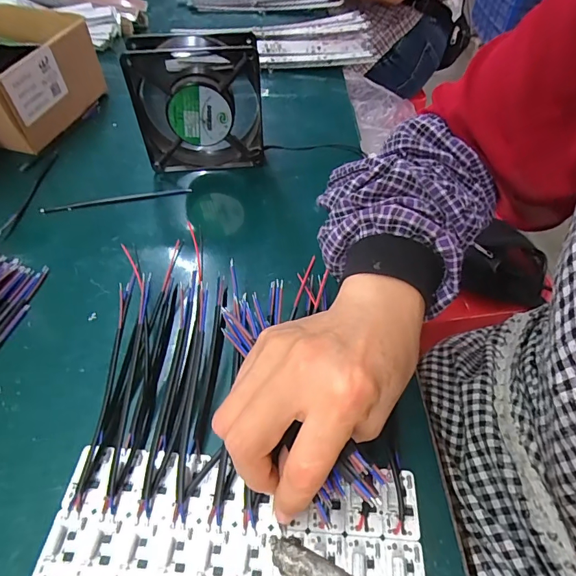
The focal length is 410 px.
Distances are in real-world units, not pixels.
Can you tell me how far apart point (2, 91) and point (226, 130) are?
0.219 m

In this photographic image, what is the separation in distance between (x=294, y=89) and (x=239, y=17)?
1.128ft

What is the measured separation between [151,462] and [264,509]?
0.073 meters

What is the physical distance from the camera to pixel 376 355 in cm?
20.0

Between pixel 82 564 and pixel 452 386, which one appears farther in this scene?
pixel 452 386

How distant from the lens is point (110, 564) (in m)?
0.210

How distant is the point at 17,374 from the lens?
0.284 metres

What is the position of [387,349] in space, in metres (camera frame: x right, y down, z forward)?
(0.051, 0.032, 0.207)

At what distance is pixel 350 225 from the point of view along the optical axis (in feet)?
0.929

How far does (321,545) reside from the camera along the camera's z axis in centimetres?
21.4

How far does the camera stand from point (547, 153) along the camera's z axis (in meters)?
0.273

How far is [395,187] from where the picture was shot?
0.273 metres

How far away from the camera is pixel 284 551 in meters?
0.178

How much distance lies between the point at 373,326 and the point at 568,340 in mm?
92

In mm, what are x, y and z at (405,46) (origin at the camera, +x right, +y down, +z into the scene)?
(274, -562, 943)

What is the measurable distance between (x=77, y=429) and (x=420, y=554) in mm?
213

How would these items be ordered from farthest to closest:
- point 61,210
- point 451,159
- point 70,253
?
point 61,210
point 70,253
point 451,159

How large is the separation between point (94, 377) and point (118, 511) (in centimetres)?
9.4

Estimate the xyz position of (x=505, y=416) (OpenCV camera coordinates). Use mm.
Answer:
(167, 98, 312)

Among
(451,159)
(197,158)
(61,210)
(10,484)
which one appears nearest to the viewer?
(10,484)

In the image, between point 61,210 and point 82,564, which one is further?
point 61,210

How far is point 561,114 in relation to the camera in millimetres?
253

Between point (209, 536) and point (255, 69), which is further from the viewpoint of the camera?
point (255, 69)
